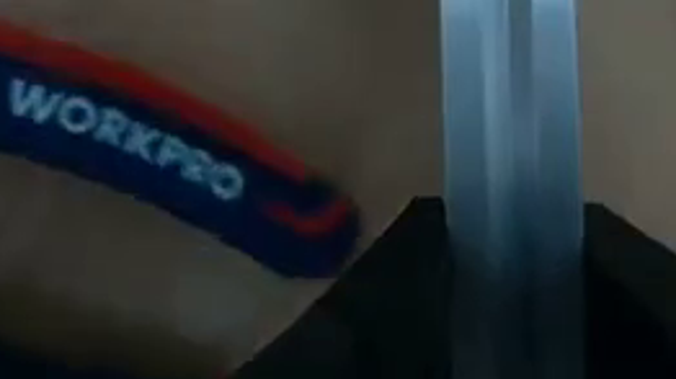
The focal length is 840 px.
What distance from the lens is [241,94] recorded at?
0.129m

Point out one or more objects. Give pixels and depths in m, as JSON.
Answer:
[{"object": "black strip", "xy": [501, 6], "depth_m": 0.088}]

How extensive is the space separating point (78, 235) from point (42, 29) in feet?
0.098

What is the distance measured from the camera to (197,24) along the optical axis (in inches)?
4.91

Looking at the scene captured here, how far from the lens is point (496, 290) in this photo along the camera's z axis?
89 millimetres

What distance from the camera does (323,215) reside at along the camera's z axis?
0.134m

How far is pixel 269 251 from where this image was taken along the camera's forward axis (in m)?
0.129

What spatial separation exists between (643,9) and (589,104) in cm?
2.1

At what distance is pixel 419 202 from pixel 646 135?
0.241ft

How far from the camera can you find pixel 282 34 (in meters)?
0.130

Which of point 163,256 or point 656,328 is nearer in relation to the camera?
point 656,328

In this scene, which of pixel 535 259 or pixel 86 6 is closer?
pixel 535 259

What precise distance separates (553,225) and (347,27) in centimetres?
5.7

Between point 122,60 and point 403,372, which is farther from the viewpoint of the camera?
point 122,60

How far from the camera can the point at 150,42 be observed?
123mm

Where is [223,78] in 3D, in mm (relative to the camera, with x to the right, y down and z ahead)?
(-17, -17, 128)

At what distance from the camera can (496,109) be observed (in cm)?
8.8

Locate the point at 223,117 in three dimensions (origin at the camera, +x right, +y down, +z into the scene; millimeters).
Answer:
(-17, -11, 129)
